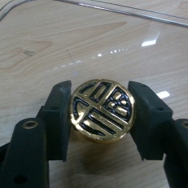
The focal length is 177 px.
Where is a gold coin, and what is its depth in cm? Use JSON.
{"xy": [102, 110], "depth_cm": 8.6}
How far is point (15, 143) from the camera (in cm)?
6.0
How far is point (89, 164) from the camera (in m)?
0.10
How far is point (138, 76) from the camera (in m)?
0.13
